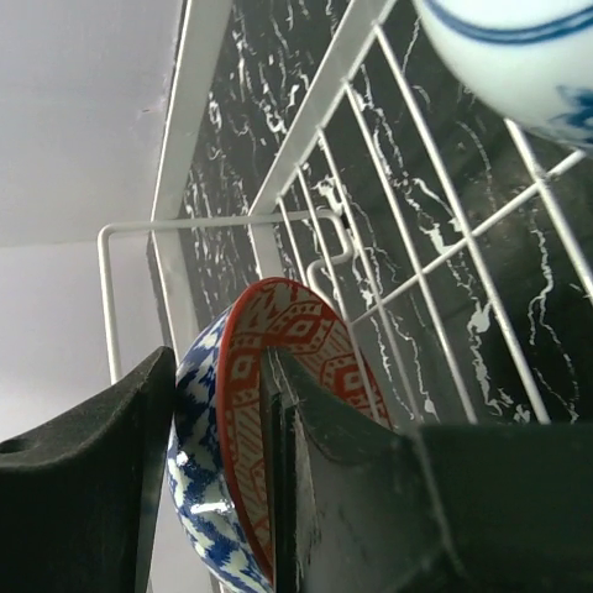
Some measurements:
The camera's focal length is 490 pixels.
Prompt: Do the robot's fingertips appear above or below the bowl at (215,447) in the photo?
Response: The robot's fingertips appear above the bowl at (215,447) in the photo.

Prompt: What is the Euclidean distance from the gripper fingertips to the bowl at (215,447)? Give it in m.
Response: That's about 0.030 metres.

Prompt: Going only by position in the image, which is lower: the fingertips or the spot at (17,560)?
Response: In the image, the spot at (17,560) appears lower than the fingertips.

